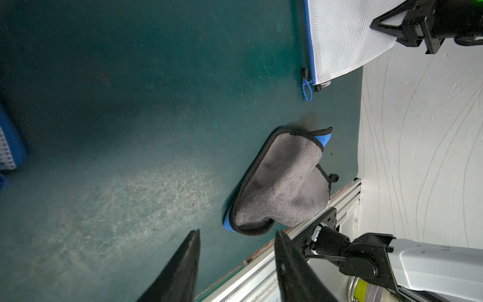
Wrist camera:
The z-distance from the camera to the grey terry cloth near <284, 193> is 10 in.
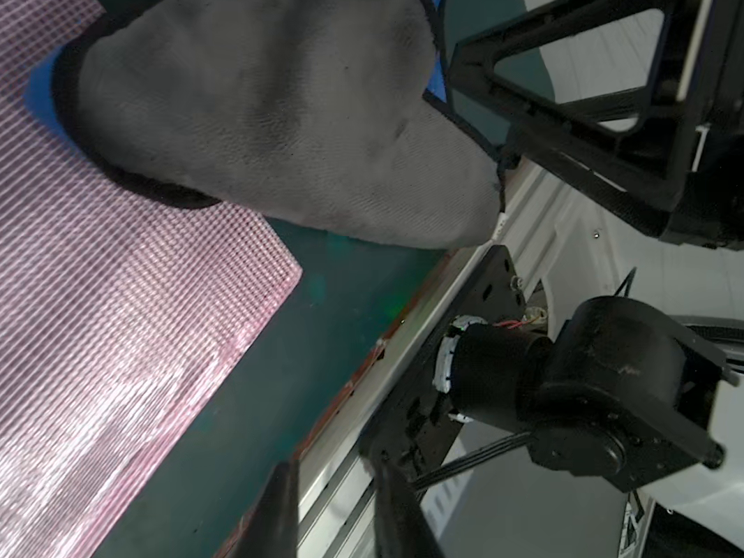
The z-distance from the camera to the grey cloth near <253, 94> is 8 in.
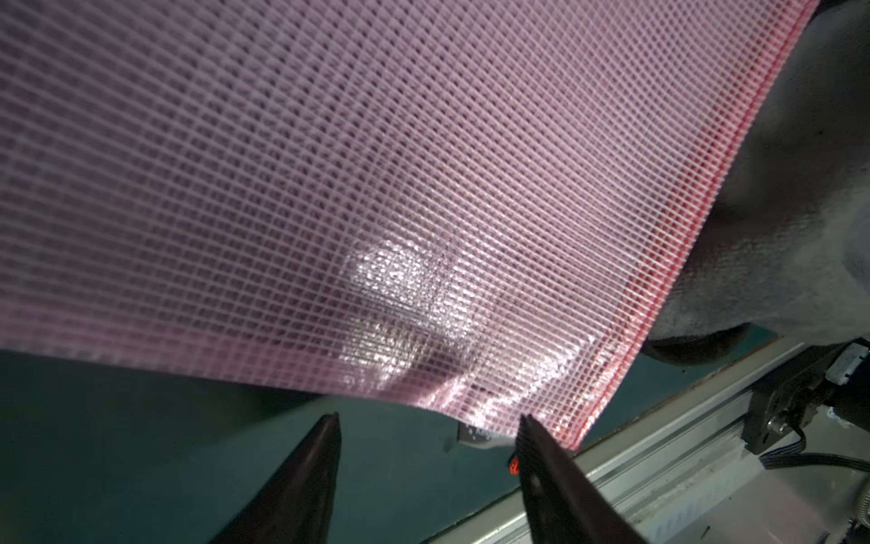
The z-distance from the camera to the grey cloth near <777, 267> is 4 in.
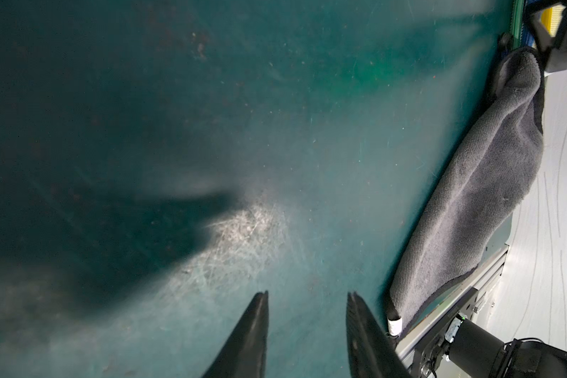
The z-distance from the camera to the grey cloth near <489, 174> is 11 in.
